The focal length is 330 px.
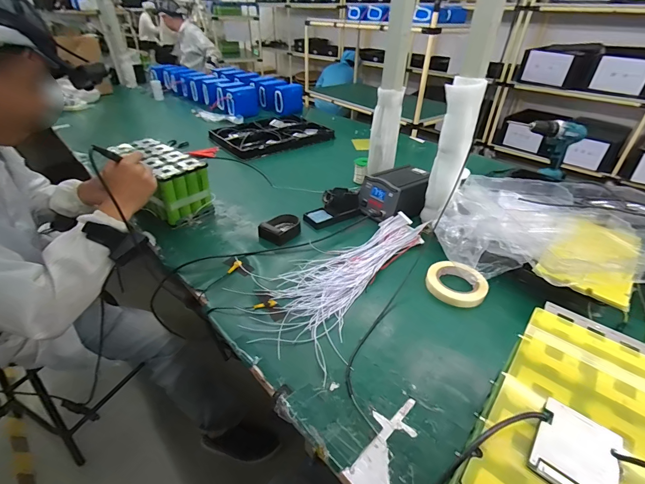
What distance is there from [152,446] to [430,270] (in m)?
1.085

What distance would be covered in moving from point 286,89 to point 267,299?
1.406m

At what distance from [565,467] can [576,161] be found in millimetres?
2589

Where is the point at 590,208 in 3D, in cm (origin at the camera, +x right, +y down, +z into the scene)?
(57.9, -7.2, 71.0)

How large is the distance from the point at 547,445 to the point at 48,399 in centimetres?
112.8

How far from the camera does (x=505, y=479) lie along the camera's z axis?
28.0cm

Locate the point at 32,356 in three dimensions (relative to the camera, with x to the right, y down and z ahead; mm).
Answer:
(-662, 261, 745)

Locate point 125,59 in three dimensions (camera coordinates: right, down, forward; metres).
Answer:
(-1.306, -1.210, 2.170)

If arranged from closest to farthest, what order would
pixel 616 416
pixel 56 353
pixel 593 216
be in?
pixel 616 416 → pixel 593 216 → pixel 56 353

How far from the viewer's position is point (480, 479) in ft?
0.917

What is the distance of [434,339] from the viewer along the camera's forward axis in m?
0.574

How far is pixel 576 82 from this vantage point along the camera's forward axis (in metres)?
2.205

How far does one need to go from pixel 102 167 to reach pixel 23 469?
96.0 centimetres

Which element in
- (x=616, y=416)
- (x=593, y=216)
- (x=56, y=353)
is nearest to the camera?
(x=616, y=416)

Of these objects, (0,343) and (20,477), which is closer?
(0,343)

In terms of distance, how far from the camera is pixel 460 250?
0.656 m

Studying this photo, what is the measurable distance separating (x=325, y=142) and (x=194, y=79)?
1.041 m

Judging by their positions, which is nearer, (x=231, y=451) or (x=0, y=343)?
(x=0, y=343)

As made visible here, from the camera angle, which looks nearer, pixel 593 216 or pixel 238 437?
pixel 593 216

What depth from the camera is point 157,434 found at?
1115mm

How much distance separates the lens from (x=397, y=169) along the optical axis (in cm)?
92.1

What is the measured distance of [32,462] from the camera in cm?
94.8

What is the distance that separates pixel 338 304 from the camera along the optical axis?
0.619 m
